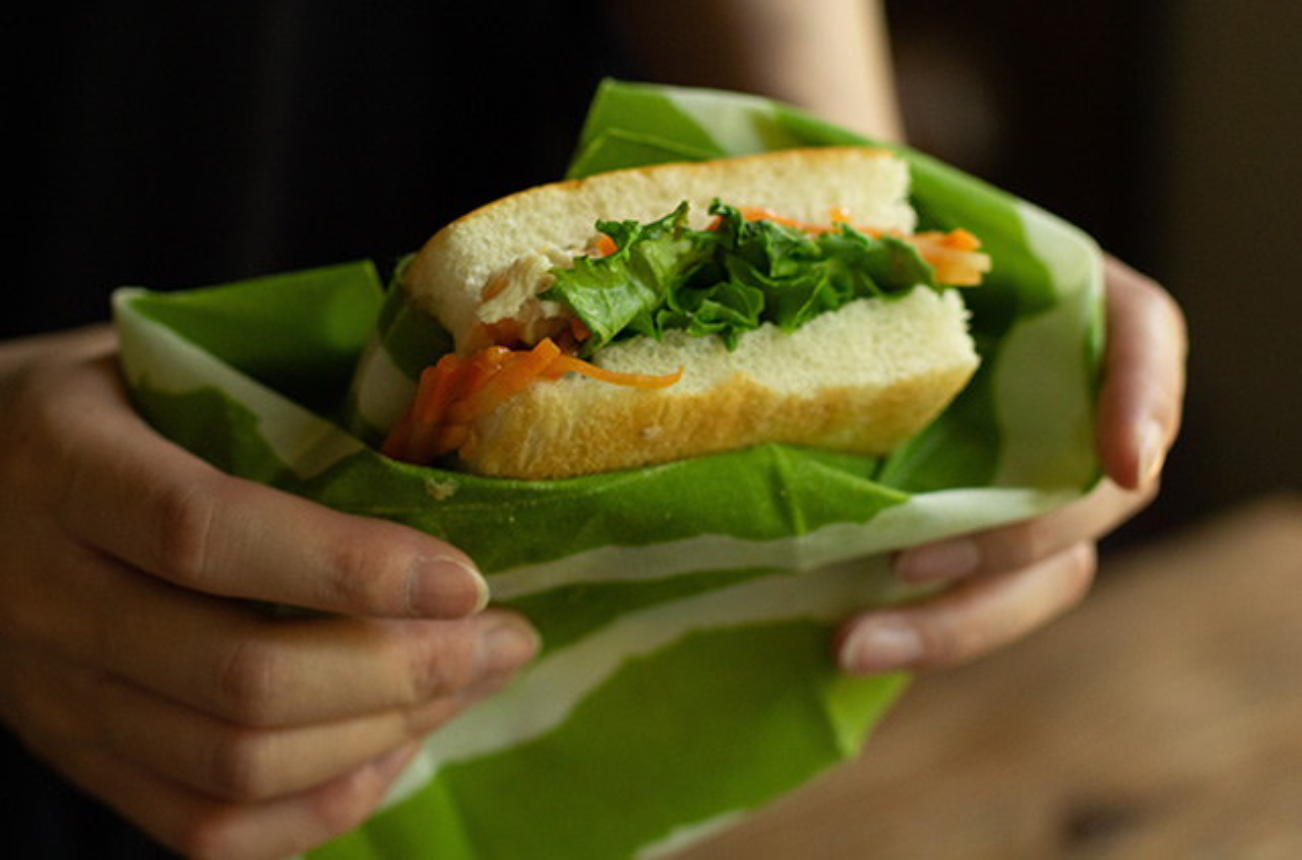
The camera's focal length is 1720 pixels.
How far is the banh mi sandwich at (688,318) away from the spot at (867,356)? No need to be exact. Around 34mm.
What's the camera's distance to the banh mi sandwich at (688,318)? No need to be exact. It's roughly 271mm from the lens.
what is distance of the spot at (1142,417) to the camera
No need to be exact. Somewhere near 296mm.
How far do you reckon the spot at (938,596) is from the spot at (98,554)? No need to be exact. Straight line: 153mm.
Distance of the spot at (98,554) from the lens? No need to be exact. Estimated at 278mm.
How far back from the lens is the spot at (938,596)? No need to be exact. About 327mm from the camera.
